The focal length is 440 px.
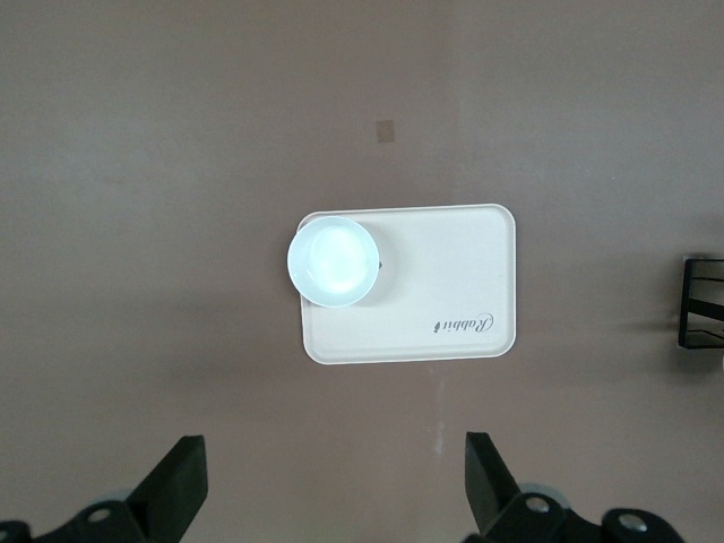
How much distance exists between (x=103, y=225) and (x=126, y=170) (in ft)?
0.281

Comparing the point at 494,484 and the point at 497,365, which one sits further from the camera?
the point at 497,365

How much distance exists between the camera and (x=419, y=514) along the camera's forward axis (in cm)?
67.4

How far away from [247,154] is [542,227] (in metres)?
0.425

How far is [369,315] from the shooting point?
24.93 inches

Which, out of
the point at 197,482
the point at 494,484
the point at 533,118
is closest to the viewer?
the point at 494,484

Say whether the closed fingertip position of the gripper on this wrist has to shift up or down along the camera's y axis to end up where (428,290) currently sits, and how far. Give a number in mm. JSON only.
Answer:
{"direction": "up", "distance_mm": 43}

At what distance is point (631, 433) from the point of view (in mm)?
657

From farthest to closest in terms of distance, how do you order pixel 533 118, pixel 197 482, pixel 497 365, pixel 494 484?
pixel 497 365
pixel 533 118
pixel 197 482
pixel 494 484

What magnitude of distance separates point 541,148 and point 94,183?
62.4cm

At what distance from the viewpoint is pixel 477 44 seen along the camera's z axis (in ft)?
1.917

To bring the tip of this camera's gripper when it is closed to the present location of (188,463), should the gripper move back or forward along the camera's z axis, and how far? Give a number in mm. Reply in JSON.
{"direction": "back", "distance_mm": 29}

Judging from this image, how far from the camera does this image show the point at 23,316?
634mm

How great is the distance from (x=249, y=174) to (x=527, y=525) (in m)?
0.582

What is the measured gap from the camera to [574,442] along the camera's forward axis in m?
0.659

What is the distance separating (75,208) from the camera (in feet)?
2.015

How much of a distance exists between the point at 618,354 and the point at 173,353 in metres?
0.654

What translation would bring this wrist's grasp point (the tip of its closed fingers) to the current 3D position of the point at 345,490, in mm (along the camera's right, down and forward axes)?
(-20, 266, 505)

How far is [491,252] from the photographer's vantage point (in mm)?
620

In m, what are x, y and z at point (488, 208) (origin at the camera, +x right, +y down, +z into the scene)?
(0.171, -0.095, 0.612)

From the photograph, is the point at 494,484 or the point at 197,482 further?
the point at 197,482

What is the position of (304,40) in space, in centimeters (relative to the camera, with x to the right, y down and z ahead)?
(-8.1, -31.7, 58.4)

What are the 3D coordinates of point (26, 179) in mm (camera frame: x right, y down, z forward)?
(-475, -136, 609)

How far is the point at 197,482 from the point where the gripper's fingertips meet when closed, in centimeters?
5.0

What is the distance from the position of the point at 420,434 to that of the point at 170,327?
40.2cm

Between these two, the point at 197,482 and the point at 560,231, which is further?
the point at 560,231

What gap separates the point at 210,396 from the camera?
65.0 centimetres
